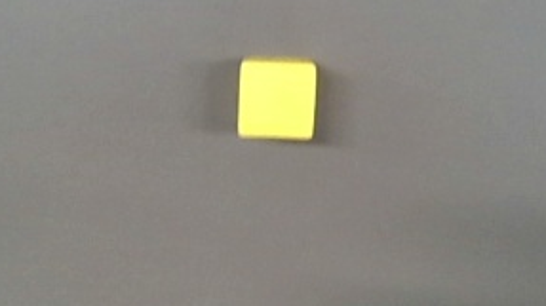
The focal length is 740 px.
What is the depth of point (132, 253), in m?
0.56
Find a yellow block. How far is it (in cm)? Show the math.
Pixel: (278, 88)
Edge pixels: (277, 59), (277, 137)
Size in the image = 137 − 59 = 78 px
Physical size ≈ 5.1 cm
Depth = focal length × physical size ÷ size in the image = 740 × 5.1 ÷ 78 = 48.4 cm
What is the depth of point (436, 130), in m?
0.52
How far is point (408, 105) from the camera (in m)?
0.52
